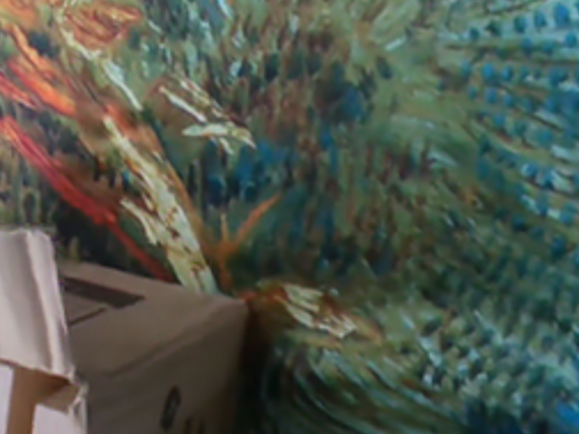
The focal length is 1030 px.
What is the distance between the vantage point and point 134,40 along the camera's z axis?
43.8 centimetres

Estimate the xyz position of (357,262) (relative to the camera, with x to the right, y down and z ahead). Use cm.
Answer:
(2.6, 1.8, 41.3)

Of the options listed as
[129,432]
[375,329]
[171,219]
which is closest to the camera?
[129,432]

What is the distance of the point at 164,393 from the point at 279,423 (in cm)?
9.0

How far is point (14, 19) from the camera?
0.456 metres

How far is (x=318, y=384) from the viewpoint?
416 mm

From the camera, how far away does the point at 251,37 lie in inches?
16.58

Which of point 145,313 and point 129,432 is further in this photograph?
point 145,313

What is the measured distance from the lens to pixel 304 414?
16.62 inches

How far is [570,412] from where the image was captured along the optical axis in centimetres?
38.9

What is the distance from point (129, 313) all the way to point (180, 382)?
3.7cm

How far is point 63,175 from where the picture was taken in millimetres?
454

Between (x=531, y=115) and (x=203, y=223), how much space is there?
0.135 meters

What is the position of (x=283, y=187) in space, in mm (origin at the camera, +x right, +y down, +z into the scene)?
(-2, -12, 421)

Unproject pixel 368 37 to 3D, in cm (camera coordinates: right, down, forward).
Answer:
(3.0, -6.8, 40.6)

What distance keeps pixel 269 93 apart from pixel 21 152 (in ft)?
0.396

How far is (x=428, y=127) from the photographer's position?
40.2cm

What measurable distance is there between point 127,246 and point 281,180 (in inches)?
3.00

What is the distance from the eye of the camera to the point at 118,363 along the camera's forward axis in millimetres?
324

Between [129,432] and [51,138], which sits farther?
[51,138]

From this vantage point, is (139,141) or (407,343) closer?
(407,343)

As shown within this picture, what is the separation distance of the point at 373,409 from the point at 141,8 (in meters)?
0.190

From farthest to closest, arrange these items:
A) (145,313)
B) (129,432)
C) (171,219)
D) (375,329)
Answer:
1. (171,219)
2. (375,329)
3. (145,313)
4. (129,432)
